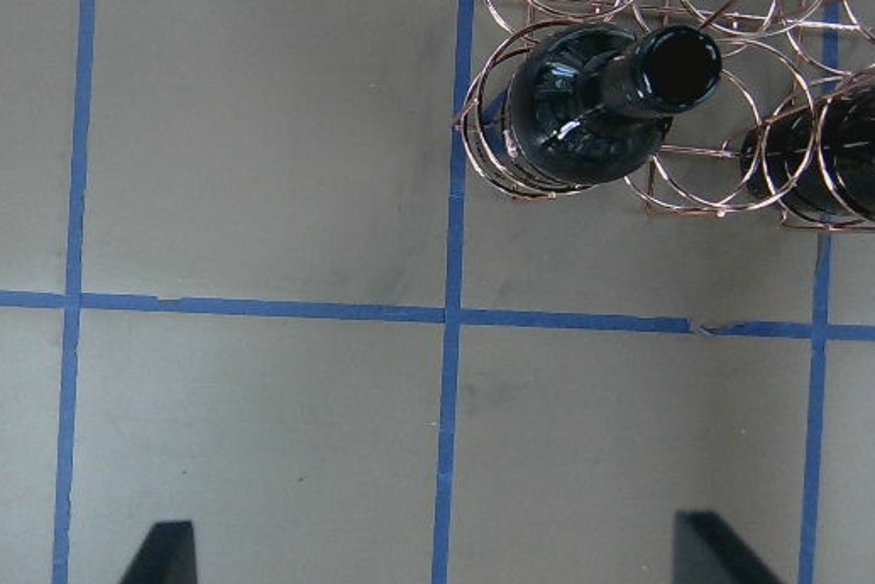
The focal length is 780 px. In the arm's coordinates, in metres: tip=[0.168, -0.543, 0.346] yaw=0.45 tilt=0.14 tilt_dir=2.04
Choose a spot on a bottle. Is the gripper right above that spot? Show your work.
Bottle: at (591, 104)
Going straight down, the gripper lands at: (393, 362)
Gap right in the picture ≈ 0.076 m
Gap up in the picture ≈ 0.120 m
Picture right, in the arm's axes = (cos(yaw), sin(yaw)) = (cos(0.45), sin(0.45)) = (0.900, 0.435)
Picture up, in the arm's axes = (-sin(yaw), cos(yaw)) = (-0.435, 0.900)
Move = gap right × picture right + gap up × picture up = 0.076 × (0.900, 0.435) + 0.120 × (-0.435, 0.900) = (0.016, 0.141) m
Target = tip + move = (0.168, -0.543) + (0.016, 0.141) = (0.184, -0.402) m
Length of the move = √(0.016² + 0.141²) = 0.142 m
Lined up (within 0.02 m)? 0.142 ≥ 0.02, so no
